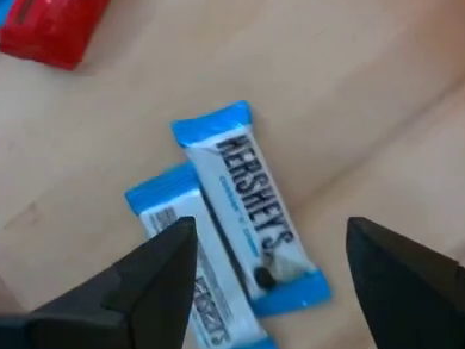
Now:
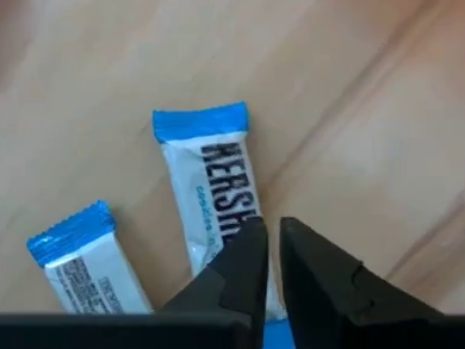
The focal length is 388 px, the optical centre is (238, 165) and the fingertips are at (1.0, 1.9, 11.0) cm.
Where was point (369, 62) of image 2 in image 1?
[431, 99]
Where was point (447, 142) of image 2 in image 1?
out of view
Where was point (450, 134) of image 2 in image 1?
out of view
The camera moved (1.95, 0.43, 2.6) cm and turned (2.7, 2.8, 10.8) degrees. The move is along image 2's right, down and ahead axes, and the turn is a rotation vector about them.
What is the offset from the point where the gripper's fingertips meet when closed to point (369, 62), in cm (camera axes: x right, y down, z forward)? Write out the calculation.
Match in image 1: (431, 99)
Lens distortion: small
Without the rotation = (431, 99) rotated by (-2.7, -2.8, -10.8) degrees = (393, 87)
Disparity in y = 87 - 62 = 25 px
Pixels from centre = 87 - 165 = -78 px
Depth = (focal length * move down - pixels from centre * move ahead) / disparity = (388 * 0.43 - (-78) * 2.6) / 25 = (166.84 - (-202.8)) / 25 = 369.64 / 25 = 14.8 cm
Right of the camera = (x - centre x) * depth / focal length = (369 - 238) * 14.8 / 388 = 5.0 cm
Down from the camera = (y - centre y) * depth / focal length = (62 - 165) * 14.8 / 388 = -3.9 cm
Offset = (right, down, depth) - fingertips = (5.0, -3.9, 14.8) - (1.0, 1.9, 11.0) = (4.0, -5.8, 3.8) cm
Is that point where the fingertips would close? no
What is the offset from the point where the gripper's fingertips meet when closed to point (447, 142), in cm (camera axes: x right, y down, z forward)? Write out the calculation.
Match in image 1: out of view, so can't triangulate
Estimated depth: about 14.2 cm
Right of the camera = (x - centre x) * depth / focal length = (447 - 238) * 14.2 / 388 = 7.6 cm
Down from the camera = (y - centre y) * depth / focal length = (142 - 165) * 14.2 / 388 = -0.8 cm
Offset = (right, down, depth) - fingertips = (7.6, -0.8, 14.2) - (1.0, 1.9, 11.0) = (6.6, -2.7, 3.2) cm
Is that point where the fingertips would close? no
